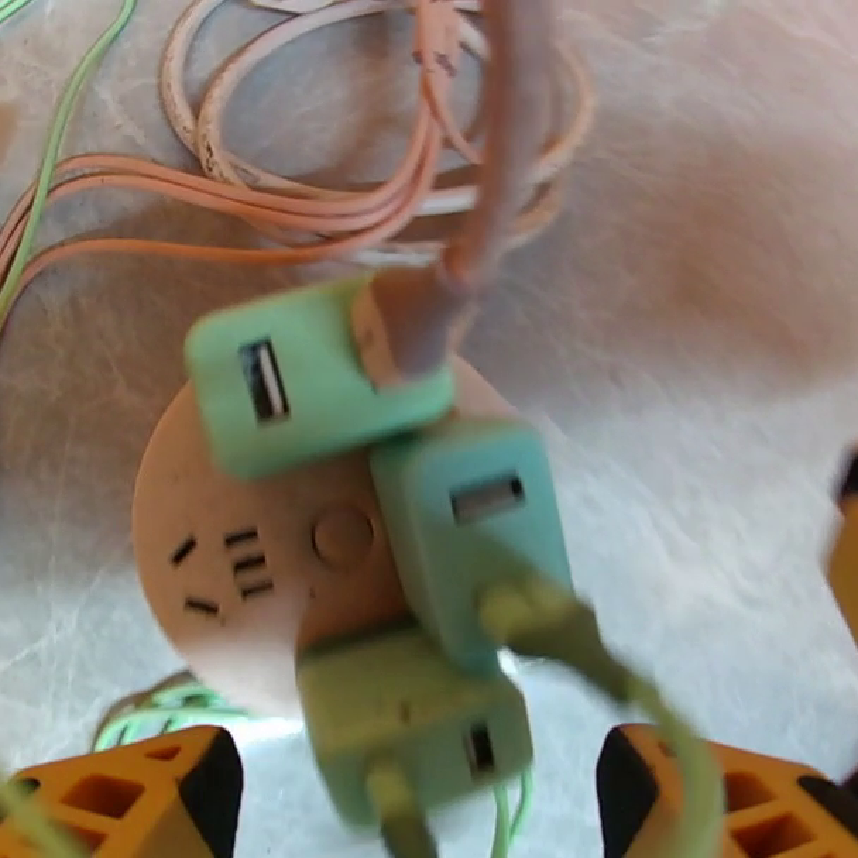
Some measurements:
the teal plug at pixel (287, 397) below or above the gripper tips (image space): above
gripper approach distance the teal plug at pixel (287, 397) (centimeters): 2.3
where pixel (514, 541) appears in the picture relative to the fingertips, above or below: above
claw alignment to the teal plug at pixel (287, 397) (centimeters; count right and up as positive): [-2.1, 5.2]
